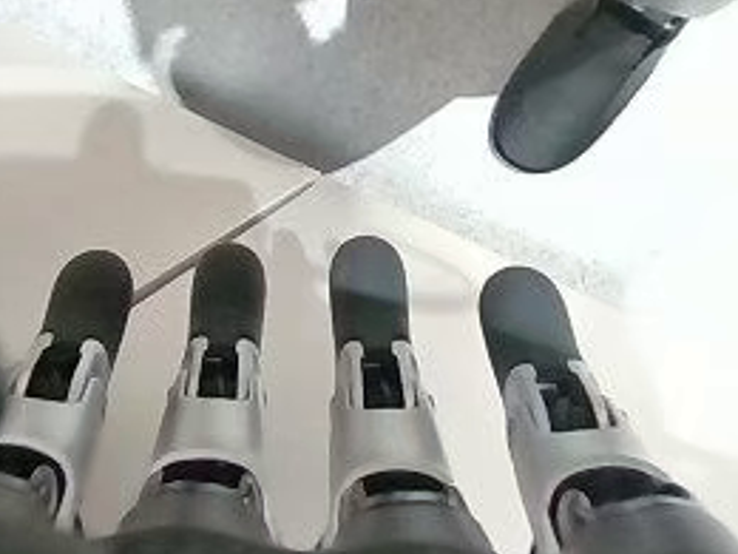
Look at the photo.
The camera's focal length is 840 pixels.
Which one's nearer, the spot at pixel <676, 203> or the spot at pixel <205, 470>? the spot at pixel <205, 470>
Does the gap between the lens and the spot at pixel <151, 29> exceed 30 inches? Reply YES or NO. NO
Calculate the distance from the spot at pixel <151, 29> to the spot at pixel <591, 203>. 12.2 inches
